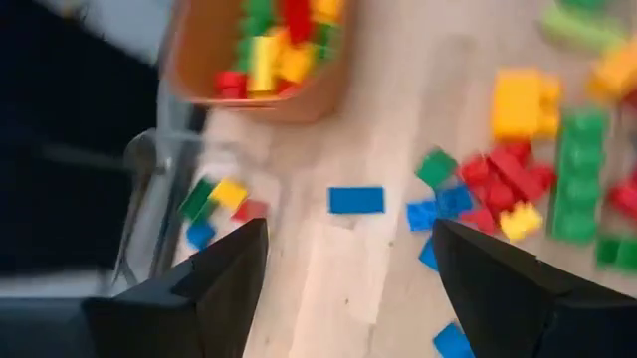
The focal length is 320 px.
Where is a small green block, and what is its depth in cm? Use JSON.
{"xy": [439, 165], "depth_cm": 36.0}
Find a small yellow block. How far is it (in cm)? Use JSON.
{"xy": [229, 193], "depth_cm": 43.5}
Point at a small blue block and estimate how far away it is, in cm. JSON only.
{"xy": [350, 200], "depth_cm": 39.8}
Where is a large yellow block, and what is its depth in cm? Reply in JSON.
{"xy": [528, 90], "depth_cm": 32.7}
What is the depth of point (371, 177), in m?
0.40
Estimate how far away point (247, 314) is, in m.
0.09
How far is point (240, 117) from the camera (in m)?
0.47
